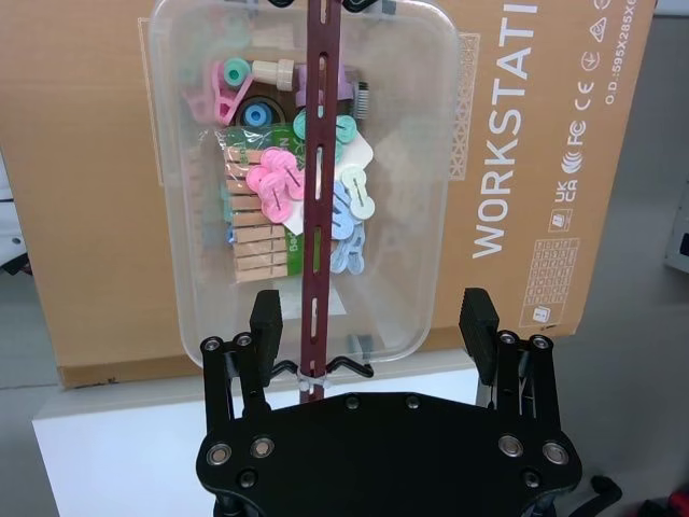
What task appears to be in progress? Apparently grasping or handling a container by its bar
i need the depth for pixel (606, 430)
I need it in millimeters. 1478 millimetres.
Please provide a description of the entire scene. A translucent plastic container with a reddish-brown slotted bar across it holds pink, blue, green and wooden clothespins along with other small items. Behind it is a brown cardboard box printed with the word "WORKSTATION", and a white surface lies below. The open black jaws of a gripper extend from the bottom of the view.
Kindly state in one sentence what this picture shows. The picture shows an open black gripper facing a clear plastic container of clothespins and small items, with a slotted bar across its top.
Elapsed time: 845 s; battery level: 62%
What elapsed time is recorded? 845 s
